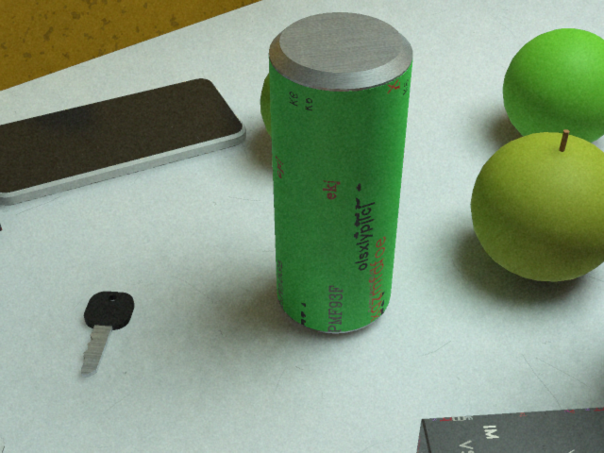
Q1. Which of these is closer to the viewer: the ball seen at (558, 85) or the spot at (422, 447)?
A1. spot at (422, 447)

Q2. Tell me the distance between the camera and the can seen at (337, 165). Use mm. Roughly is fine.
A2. 309

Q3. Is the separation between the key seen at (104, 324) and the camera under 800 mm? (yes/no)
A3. yes

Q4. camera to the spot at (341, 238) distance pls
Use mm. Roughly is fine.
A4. 333

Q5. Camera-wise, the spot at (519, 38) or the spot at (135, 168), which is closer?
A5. spot at (135, 168)

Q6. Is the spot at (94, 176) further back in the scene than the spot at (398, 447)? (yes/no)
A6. yes

